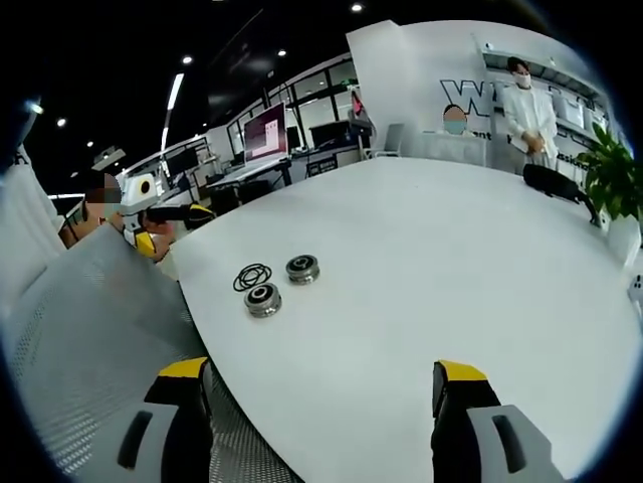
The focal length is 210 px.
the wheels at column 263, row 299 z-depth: 223 mm.
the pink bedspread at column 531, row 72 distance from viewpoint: Not in the image.
